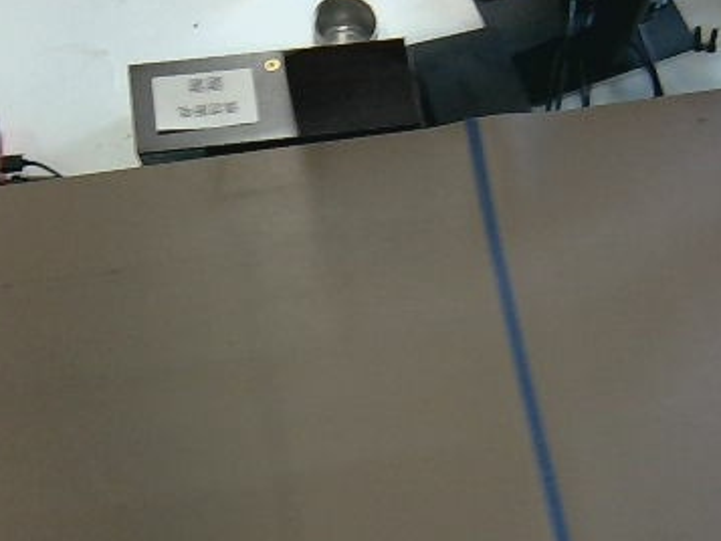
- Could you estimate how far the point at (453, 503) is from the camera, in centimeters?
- 62.1 centimeters.
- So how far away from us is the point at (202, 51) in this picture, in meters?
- Estimated at 0.853 meters.
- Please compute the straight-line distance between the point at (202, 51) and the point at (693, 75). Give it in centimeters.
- That's roughly 44.3 centimeters.
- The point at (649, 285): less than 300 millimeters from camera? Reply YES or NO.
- NO.
